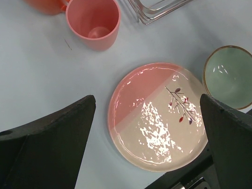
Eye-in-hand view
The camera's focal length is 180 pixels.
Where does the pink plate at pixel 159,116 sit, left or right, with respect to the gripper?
Right!
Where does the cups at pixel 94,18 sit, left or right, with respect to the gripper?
Left!
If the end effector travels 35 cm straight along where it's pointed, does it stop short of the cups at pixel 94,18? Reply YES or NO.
NO
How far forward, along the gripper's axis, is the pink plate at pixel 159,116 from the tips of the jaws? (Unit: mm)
87 mm.
